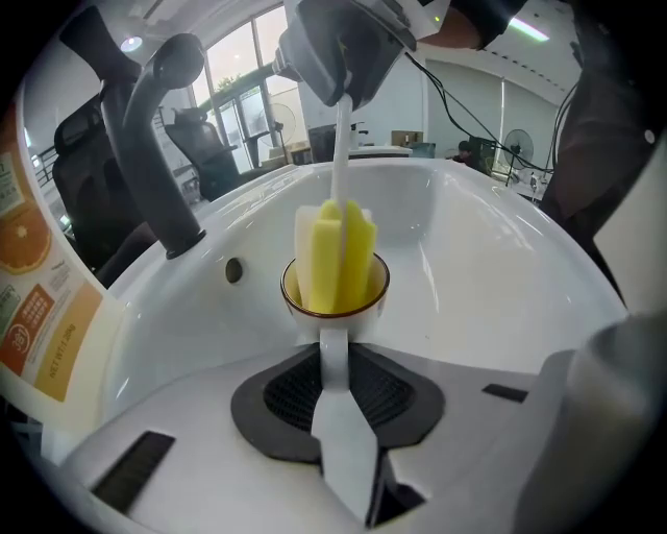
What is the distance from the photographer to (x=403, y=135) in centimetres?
229.6

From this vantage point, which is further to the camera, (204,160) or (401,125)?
(401,125)

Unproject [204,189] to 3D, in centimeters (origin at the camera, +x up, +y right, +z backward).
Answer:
(52.3, -88.4, -83.1)

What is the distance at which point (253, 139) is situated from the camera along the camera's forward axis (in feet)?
3.305

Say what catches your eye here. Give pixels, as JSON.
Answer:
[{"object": "brush", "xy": [336, 251]}, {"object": "cup", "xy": [360, 312]}]

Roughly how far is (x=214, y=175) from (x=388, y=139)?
309.0 centimetres

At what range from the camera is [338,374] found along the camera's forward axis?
0.083m

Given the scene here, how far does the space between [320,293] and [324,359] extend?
0.043m

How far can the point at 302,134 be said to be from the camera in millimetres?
2807

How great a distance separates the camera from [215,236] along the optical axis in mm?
125

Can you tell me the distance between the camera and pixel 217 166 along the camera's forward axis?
2.488ft

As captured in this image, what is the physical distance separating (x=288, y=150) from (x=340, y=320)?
3.811 metres

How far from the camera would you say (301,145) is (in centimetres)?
293.1

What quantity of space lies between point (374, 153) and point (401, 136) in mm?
2592

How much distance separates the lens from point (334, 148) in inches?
88.54

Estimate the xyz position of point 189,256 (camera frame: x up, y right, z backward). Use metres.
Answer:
(0.008, -0.120, -0.103)
